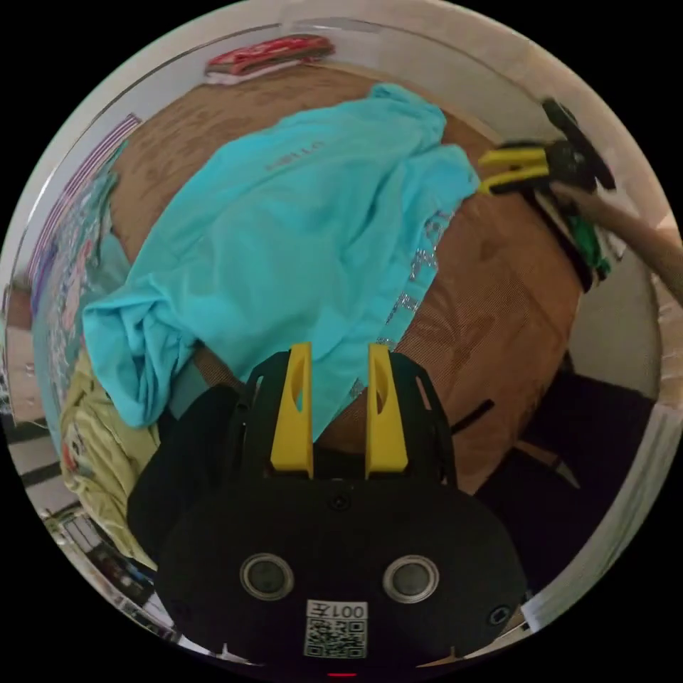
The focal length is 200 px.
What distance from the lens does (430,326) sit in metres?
0.235

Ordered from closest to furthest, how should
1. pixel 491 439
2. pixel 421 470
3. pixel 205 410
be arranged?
pixel 421 470, pixel 205 410, pixel 491 439

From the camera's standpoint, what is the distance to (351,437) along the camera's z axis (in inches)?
8.37

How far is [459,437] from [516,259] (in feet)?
1.007

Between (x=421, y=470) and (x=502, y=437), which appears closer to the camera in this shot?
(x=421, y=470)

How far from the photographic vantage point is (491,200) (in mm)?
263

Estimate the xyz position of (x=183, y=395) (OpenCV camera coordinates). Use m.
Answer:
(-0.214, 0.065, 0.206)

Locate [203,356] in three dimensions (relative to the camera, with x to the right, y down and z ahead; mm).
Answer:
(-178, 12, 212)

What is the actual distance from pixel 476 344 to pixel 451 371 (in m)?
0.053

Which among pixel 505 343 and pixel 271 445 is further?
pixel 505 343

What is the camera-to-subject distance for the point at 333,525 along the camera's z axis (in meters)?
0.040

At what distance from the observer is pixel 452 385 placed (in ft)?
0.758

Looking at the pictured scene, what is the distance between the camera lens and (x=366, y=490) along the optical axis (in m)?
0.049

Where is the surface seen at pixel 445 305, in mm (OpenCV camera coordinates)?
(128, -53, 239)

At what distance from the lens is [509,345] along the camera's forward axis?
0.783 feet

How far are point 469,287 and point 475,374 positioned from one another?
0.120m

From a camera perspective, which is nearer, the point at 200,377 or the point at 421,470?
the point at 421,470

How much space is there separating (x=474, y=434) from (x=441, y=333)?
0.144 meters

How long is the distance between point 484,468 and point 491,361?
0.512 feet

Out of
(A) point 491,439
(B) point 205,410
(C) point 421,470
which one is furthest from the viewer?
(A) point 491,439

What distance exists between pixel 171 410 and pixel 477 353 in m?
0.423

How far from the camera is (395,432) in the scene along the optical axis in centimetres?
7.2

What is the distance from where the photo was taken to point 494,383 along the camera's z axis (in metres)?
0.233
